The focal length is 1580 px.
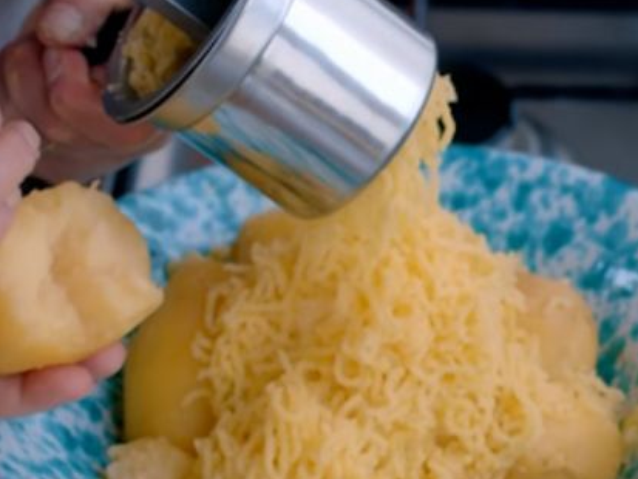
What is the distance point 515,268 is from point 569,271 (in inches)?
2.6

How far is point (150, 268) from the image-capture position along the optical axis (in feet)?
2.84

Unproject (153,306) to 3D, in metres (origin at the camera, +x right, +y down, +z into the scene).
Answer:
(-0.08, 0.03, 0.79)

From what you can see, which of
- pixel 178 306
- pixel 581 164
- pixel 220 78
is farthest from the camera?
pixel 581 164

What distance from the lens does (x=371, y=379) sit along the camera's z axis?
0.80 metres

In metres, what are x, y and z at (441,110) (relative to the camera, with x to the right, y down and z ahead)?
(0.06, -0.07, 0.84)

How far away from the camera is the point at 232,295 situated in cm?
84

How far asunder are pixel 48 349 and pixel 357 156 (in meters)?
0.18

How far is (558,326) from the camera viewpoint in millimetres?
848

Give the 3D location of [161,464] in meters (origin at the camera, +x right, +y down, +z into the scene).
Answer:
(-0.08, 0.12, 0.81)

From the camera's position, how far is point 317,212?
82cm

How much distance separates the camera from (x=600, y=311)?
0.92 meters

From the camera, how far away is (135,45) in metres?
0.82

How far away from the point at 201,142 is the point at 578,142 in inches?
17.4

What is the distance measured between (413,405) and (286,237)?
0.13 m

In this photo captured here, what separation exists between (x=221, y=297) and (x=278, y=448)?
0.36ft

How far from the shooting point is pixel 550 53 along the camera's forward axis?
1242 millimetres

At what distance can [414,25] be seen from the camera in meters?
0.80

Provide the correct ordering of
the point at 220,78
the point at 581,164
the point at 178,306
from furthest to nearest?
the point at 581,164 > the point at 178,306 > the point at 220,78

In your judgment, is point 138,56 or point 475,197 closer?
point 138,56

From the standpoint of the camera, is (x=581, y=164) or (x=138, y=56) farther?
(x=581, y=164)

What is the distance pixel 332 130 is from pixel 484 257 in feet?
0.46

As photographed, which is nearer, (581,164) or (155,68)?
(155,68)
